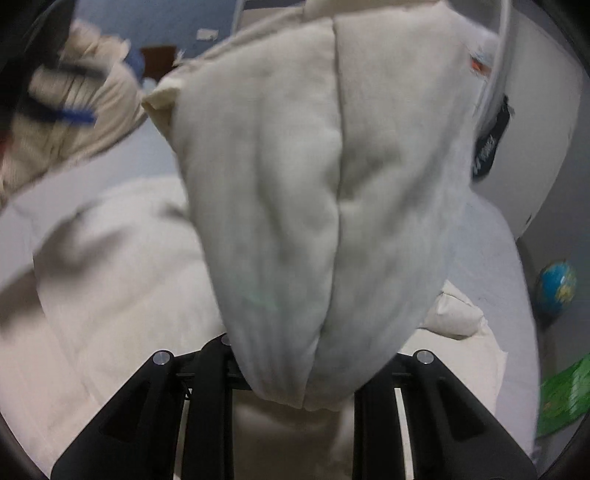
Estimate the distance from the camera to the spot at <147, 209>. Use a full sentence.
Relative to the camera, the spot at <147, 209> sits at a depth of 22.7 cm.
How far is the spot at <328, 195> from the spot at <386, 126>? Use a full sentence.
The distance of the spot at <328, 195> from the spot at <386, 126> is about 1.8 cm.
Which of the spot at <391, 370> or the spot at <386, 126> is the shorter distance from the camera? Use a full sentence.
When the spot at <391, 370> and the spot at <386, 126> are compared by distance to the camera, the closer is the spot at <386, 126>.
